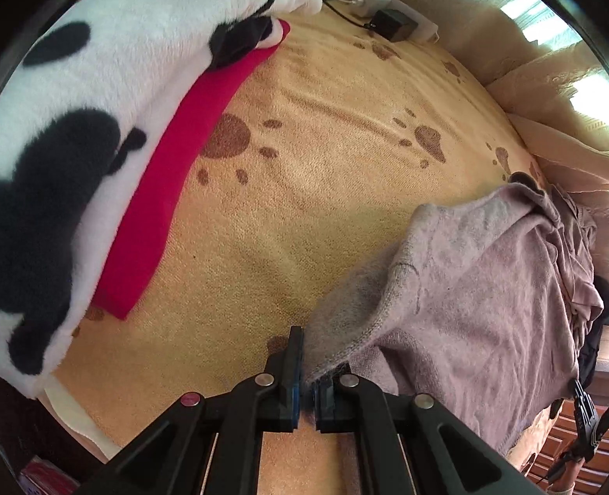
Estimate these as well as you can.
The bed at (325,214) further away than the spot at (211,404)? -> yes
In the actual world, the spot at (211,404) is how far from the bed at (325,214)? -> 13.9 cm
What's the distance from my viewpoint to the spot at (494,361)? -> 17.5 cm
What's the distance to the spot at (265,316) from the camera position? -> 15.0 cm
farther from camera: the spot at (456,310) than the spot at (128,372)? -> yes
